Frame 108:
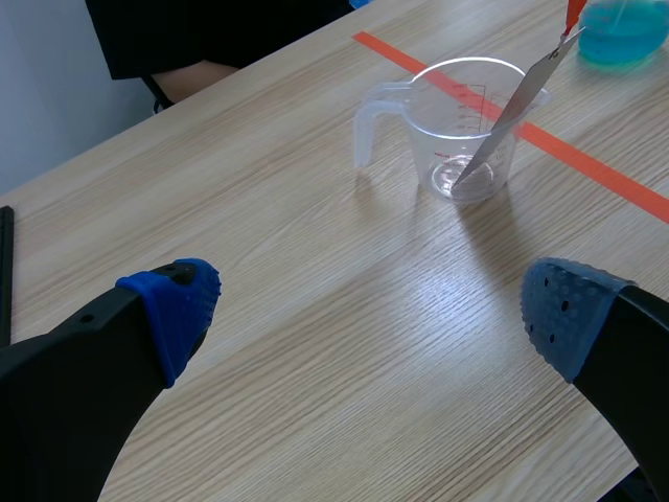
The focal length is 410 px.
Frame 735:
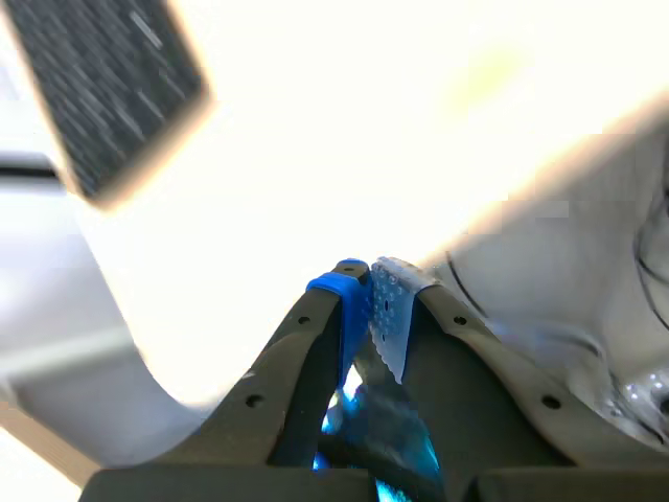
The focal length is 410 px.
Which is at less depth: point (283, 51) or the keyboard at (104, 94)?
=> point (283, 51)
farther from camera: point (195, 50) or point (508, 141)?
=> point (195, 50)
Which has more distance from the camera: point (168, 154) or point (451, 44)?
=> point (168, 154)
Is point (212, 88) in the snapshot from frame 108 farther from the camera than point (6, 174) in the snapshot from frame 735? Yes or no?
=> yes
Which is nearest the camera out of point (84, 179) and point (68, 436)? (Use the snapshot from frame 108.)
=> point (68, 436)
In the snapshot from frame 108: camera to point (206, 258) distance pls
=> 0.378 meters
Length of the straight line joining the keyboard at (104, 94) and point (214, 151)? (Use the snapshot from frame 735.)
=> 0.106 meters
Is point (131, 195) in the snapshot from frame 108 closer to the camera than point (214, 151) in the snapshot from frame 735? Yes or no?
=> no
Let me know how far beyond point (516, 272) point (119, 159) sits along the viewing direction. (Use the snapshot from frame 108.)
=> 0.202 meters
